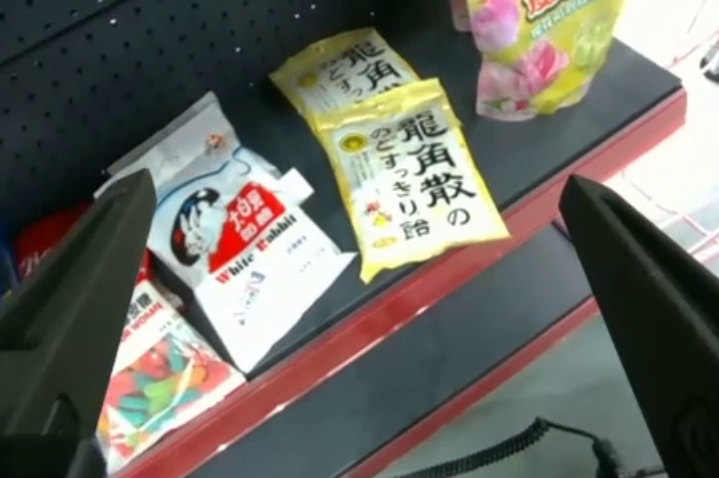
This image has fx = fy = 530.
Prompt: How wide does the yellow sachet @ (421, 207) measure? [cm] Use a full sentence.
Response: The width of the yellow sachet @ (421, 207) is 12.4 cm.

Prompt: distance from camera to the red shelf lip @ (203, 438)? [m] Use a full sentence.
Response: The z-distance from the camera to the red shelf lip @ (203, 438) is 0.444 m.

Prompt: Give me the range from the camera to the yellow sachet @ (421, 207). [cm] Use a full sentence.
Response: Along the camera's viewing axis, the yellow sachet @ (421, 207) is 47.1 cm out.

